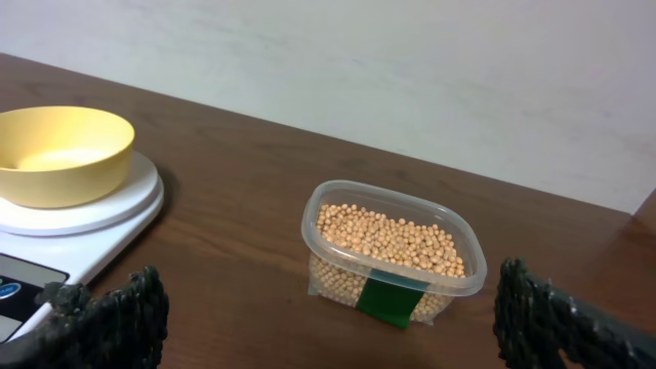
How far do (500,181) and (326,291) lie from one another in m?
0.472

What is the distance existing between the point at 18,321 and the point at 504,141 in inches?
26.56

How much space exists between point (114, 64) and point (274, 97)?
0.973 ft

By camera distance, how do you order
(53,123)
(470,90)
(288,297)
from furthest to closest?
1. (470,90)
2. (53,123)
3. (288,297)

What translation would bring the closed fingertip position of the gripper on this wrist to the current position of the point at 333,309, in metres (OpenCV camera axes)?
(0.008, 0.078, 0.202)

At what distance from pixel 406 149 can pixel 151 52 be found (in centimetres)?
48.9

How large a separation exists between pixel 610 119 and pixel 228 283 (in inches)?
26.31

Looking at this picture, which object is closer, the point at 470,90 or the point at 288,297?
the point at 288,297

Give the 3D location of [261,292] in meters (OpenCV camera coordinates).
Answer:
(-0.056, 0.098, 0.297)

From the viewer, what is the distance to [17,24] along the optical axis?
0.580 m

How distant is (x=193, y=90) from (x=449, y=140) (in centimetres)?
48.0

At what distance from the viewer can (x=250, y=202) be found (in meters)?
0.406

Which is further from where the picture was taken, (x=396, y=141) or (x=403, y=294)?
(x=396, y=141)

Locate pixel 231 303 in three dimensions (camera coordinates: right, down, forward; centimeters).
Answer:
(-7.9, 10.3, 28.1)

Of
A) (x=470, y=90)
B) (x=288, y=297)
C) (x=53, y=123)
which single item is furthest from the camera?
(x=470, y=90)

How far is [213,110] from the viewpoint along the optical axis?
61.9cm

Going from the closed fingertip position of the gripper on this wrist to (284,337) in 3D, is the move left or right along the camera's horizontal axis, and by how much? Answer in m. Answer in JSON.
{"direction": "left", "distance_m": 0.032}

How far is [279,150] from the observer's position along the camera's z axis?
53.8cm

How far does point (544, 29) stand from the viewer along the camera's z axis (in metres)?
0.510

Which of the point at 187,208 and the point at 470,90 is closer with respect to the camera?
the point at 187,208

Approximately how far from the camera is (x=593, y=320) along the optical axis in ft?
0.207

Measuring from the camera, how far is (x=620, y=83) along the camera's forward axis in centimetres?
53.8

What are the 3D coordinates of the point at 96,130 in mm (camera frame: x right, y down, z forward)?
(-230, -52, 332)

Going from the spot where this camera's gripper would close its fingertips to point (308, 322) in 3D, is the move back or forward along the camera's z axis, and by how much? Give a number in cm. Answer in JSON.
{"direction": "forward", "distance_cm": 18.5}

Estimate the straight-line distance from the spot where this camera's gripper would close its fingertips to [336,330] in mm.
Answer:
205

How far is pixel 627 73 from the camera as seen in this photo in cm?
53.0

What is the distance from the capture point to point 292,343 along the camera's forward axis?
10.26 inches
